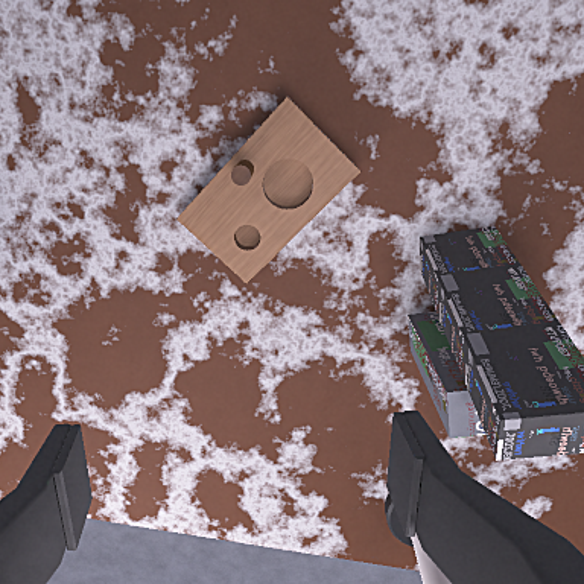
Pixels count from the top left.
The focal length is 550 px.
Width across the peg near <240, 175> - 17 mm
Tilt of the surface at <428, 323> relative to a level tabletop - 90 deg
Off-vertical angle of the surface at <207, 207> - 90 deg
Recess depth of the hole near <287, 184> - 13 mm
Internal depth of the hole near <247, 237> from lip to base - 14 mm
